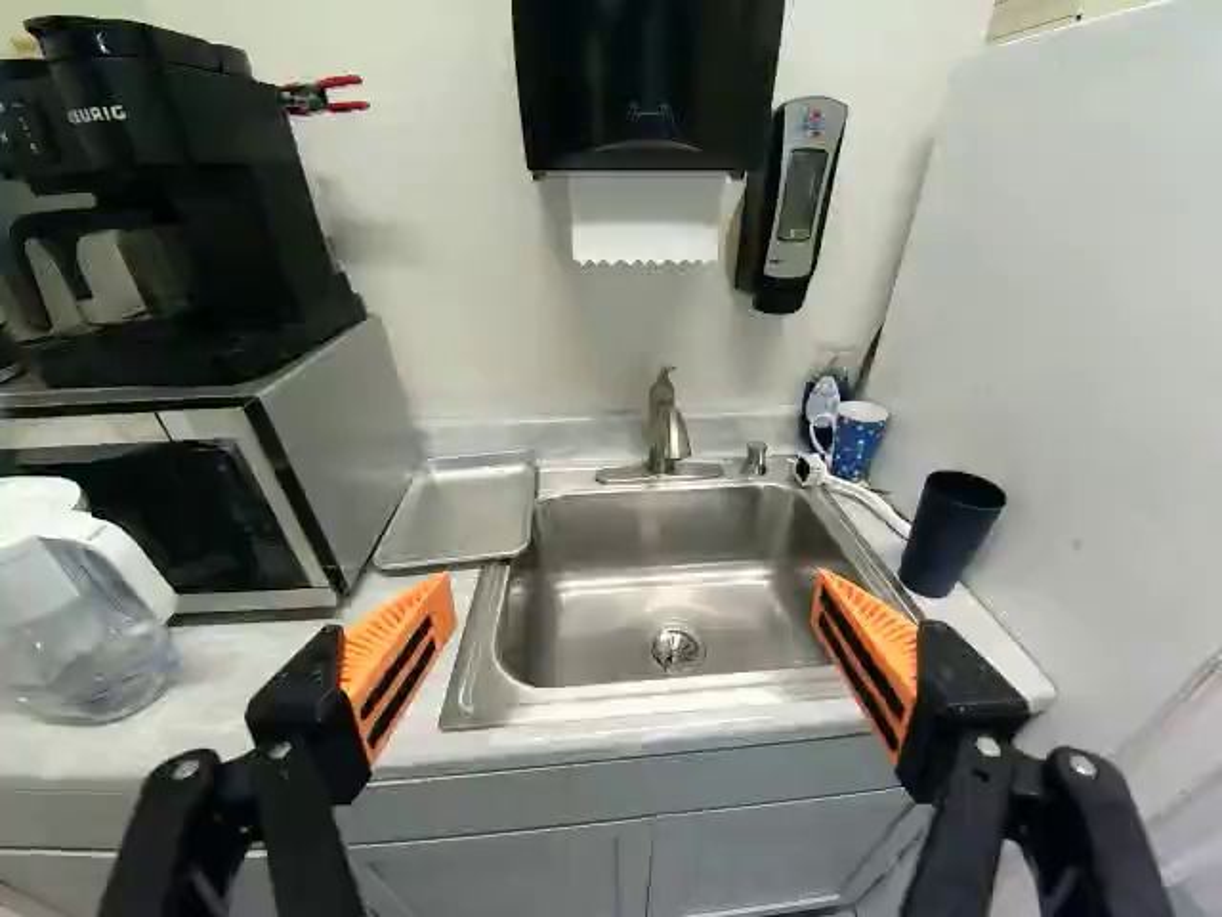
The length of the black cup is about 17.6 cm.
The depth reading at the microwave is 50.6 cm.
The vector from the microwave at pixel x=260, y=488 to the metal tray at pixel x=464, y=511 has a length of 34.2 cm.
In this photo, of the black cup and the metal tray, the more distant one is the metal tray.
